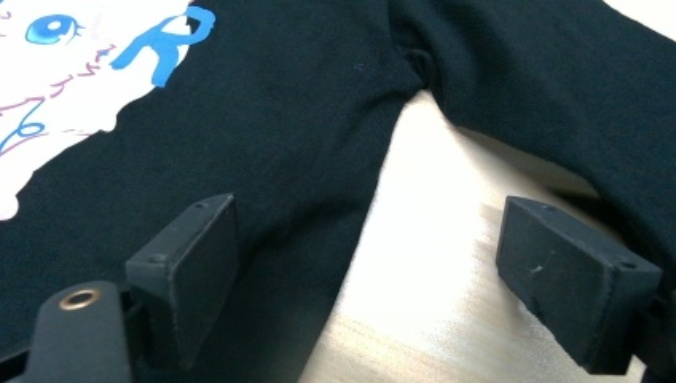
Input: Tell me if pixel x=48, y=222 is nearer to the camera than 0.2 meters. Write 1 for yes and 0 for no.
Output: 1
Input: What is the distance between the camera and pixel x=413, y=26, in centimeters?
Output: 15.7 centimeters
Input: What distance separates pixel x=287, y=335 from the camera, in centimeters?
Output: 9.6 centimeters
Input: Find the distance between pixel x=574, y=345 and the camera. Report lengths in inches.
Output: 2.7 inches
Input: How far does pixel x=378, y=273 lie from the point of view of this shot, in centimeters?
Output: 11.0 centimeters
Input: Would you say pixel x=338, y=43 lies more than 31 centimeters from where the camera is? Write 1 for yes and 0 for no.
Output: 0
